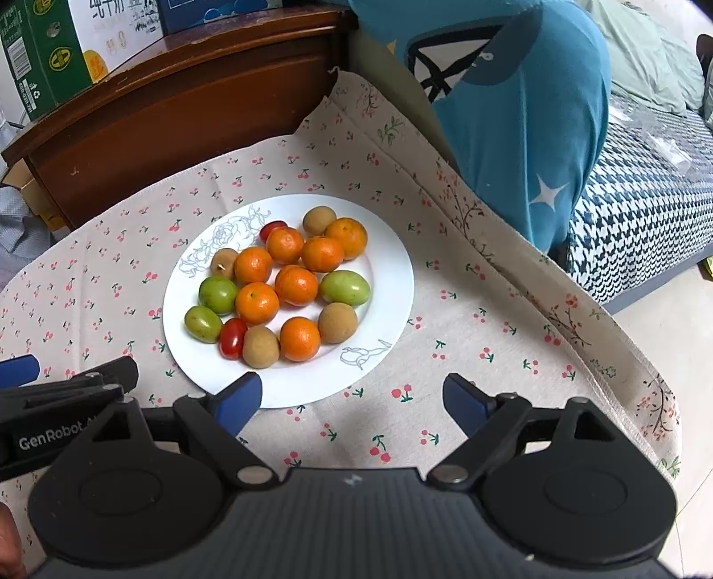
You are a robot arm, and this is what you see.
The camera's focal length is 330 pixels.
Relative to the red tomato seen at (234, 330), is the camera's pointing error a rightward one? Answer in JSON. Answer: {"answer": "yes"}
Within the frame, could more equal-width items be lined up side by side to the left of the red tomato seen at (234, 330) than to its right? Answer in JSON. Answer: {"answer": "no"}
